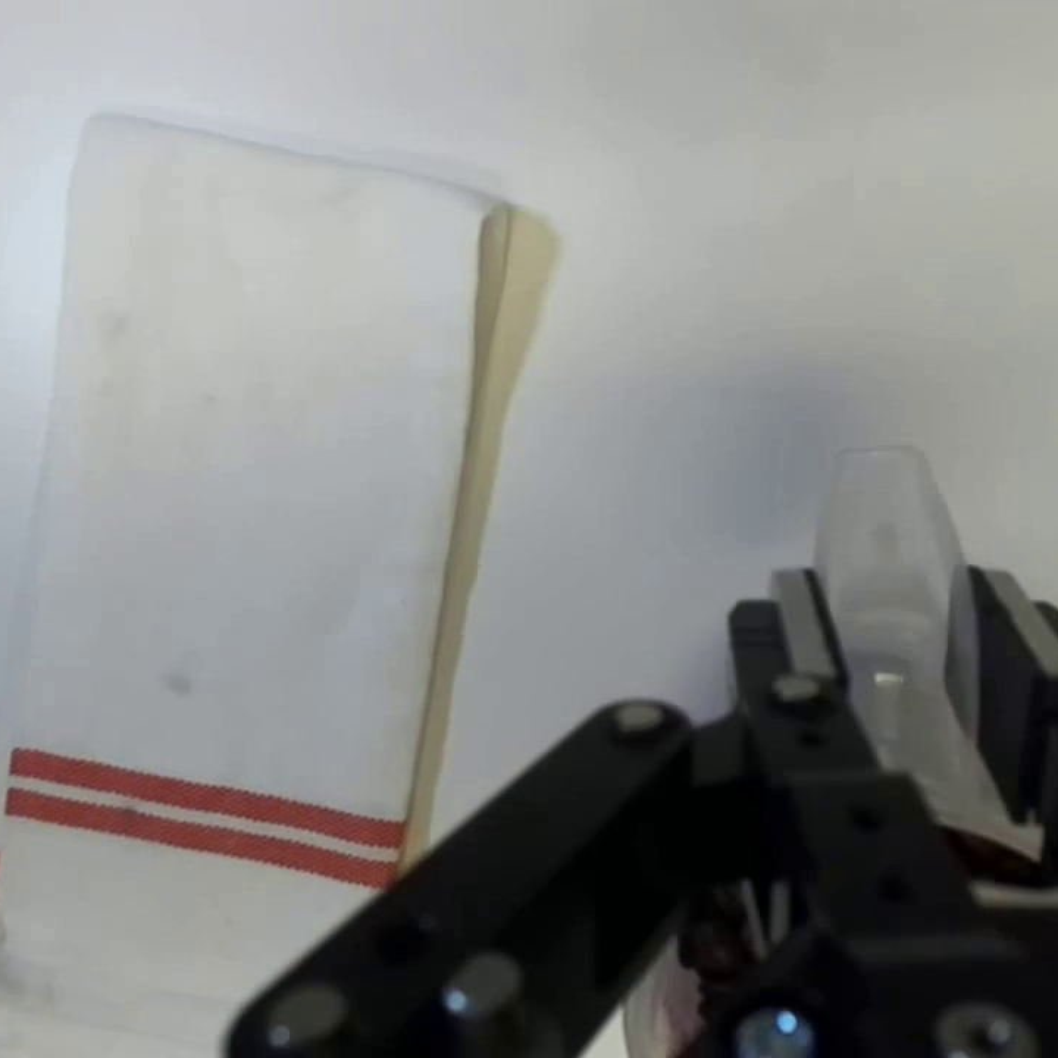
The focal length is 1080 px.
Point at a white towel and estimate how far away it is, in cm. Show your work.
Pixel: (190, 842)
Opposite edges: (29, 586), (433, 647)
Size in the image = √((433 − 29)² + (647 − 586)²) = 409 px
Physical size ≈ 14.3 cm
Distance from the camera = focal length × physical size ÷ size in the image = 1080 × 14.3 ÷ 409 = 37.8 cm
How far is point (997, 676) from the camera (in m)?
0.144
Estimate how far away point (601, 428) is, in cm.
37.1
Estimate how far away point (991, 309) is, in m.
0.366
